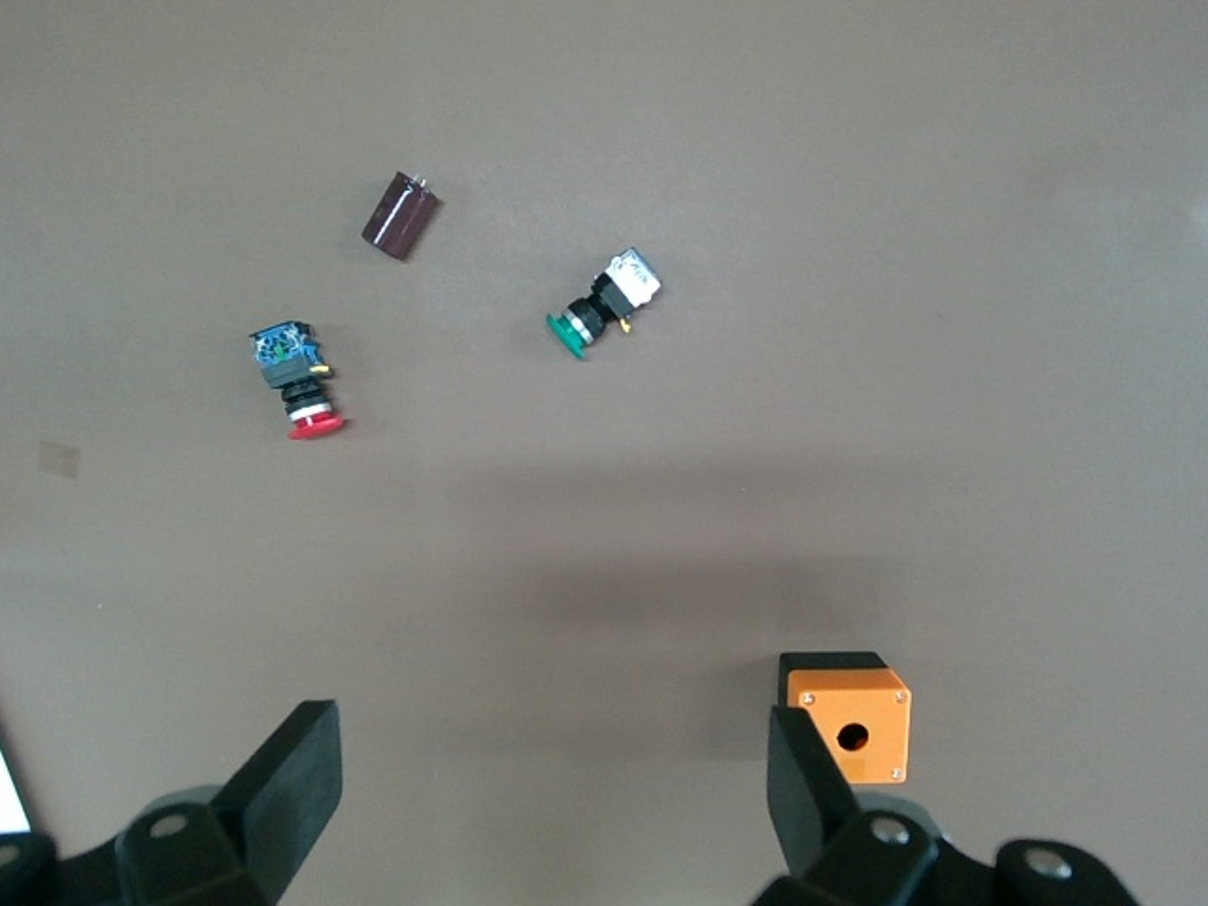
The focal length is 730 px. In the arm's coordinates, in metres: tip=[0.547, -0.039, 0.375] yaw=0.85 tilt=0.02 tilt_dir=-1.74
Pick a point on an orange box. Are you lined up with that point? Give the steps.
Orange box: pixel (857, 703)
Spot straight below the gripper: (597, 472)
Offset right in the picture ≈ 0.177 m
Offset up in the picture ≈ -0.155 m
Picture right, in the arm's axes = (cos(yaw), sin(yaw)) = (cos(0.85), sin(0.85)) = (0.660, 0.751)
Picture up, in the arm's axes = (-sin(yaw), cos(yaw)) = (-0.751, 0.660)
Move = offset right × picture right + offset up × picture up = 0.177 × (0.660, 0.751) + (-0.155) × (-0.751, 0.660) = (0.233, 0.031) m
Target = tip + move = (0.547, -0.039) + (0.233, 0.031) = (0.780, -0.008) m
Distance to move = √(0.233² + 0.031²) = 0.235 m
Lined up (within 0.02 m)? 0.235 ≥ 0.02, so no
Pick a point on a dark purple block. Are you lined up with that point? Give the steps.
Dark purple block: pixel (397, 225)
Spot straight below the gripper: (597, 472)
Offset right in the picture ≈ -0.132 m
Offset up in the picture ≈ 0.173 m
Picture right, in the arm's axes = (cos(yaw), sin(yaw)) = (cos(0.85), sin(0.85)) = (0.660, 0.751)
Picture up, in the arm's axes = (-sin(yaw), cos(yaw)) = (-0.751, 0.660)
Move = offset right × picture right + offset up × picture up = -0.132 × (0.660, 0.751) + 0.173 × (-0.751, 0.660) = (-0.217, 0.015) m
Target = tip + move = (0.547, -0.039) + (-0.217, 0.015) = (0.330, -0.024) m
Distance to move = √((-0.217)² + 0.015²) = 0.218 m
Lined up (within 0.02 m)? 0.218 ≥ 0.02, so no
